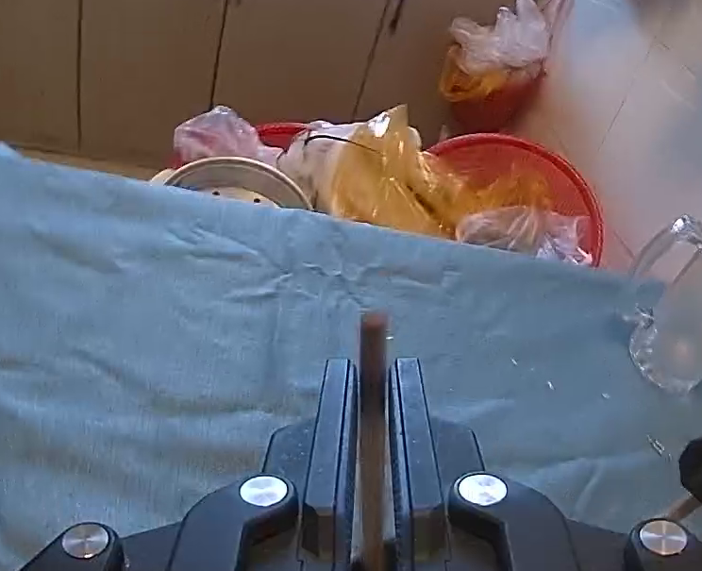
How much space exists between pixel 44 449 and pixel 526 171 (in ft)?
2.646

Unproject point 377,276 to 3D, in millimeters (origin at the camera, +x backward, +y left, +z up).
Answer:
(-458, -21, 7)

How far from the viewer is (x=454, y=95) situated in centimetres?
115.5

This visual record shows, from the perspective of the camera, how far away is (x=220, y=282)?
41.1 centimetres

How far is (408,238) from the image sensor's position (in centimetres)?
50.0

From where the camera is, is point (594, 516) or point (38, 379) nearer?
point (38, 379)

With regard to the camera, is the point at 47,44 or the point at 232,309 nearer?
the point at 232,309

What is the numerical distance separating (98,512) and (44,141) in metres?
1.491

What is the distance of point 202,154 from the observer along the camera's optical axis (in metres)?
0.794

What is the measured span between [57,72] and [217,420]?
4.413ft

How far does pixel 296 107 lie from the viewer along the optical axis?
1422 mm

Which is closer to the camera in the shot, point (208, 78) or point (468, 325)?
point (468, 325)

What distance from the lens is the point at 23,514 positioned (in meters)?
0.259

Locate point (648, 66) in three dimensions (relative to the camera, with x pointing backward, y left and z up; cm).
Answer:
(-79.0, -47.5, 34.0)

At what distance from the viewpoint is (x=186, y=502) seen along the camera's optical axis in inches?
11.68

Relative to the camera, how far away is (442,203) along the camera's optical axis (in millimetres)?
831

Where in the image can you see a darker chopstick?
[375,353]

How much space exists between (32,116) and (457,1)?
1173 mm
